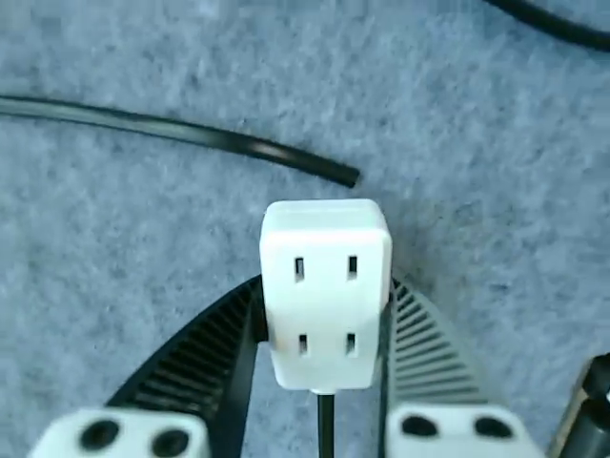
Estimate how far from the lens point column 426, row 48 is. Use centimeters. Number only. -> 10.7
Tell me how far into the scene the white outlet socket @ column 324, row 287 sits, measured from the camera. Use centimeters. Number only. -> 10.8
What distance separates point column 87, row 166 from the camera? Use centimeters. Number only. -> 12.9
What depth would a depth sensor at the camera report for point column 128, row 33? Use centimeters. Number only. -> 11.3
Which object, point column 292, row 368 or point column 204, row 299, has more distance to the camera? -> point column 204, row 299
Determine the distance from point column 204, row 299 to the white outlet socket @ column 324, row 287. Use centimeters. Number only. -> 5.3
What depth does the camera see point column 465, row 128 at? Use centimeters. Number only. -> 11.4
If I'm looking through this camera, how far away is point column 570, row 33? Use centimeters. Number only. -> 10.2
